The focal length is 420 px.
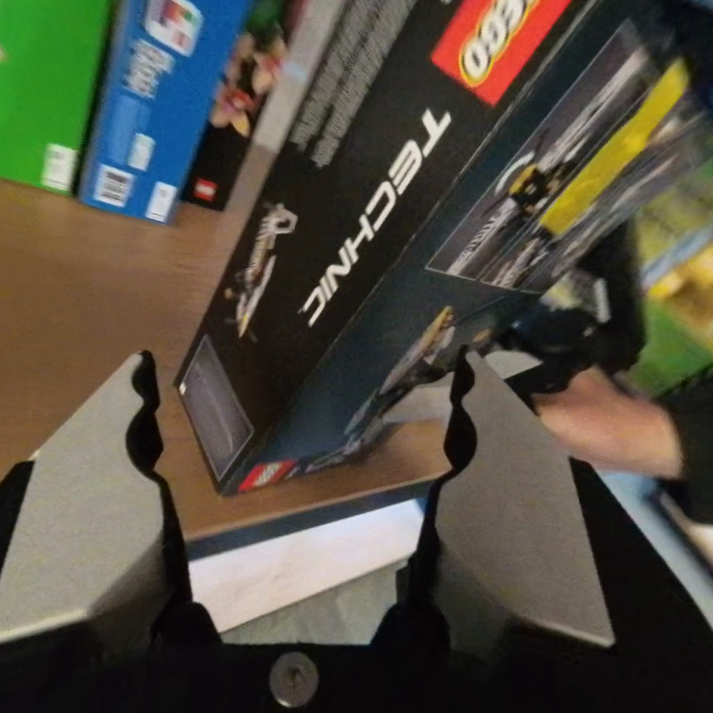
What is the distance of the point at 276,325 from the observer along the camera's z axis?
190mm

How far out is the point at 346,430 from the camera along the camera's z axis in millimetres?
243

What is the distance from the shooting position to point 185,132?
1.154 feet

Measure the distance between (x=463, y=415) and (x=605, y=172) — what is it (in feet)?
0.388

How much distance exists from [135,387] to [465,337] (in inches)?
6.53

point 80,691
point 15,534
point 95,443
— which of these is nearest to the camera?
point 80,691

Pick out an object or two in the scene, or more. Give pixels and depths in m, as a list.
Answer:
- black toy-set box (376,218): 0.151 m

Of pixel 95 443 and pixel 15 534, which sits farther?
pixel 95 443

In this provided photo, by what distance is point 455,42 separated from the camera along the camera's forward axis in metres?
0.130

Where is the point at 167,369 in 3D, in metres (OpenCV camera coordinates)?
(-0.136, 0.011, 0.289)

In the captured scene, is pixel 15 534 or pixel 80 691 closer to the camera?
pixel 80 691

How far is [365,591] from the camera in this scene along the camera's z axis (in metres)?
1.021

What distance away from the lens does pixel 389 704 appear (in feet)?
0.151

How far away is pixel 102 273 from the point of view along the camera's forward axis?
12.37 inches

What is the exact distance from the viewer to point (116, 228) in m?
0.361

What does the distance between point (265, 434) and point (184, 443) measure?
0.285 feet

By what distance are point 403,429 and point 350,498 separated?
0.111 metres

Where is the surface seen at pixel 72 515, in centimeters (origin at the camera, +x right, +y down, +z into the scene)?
(-5.1, 2.8, 6.8)
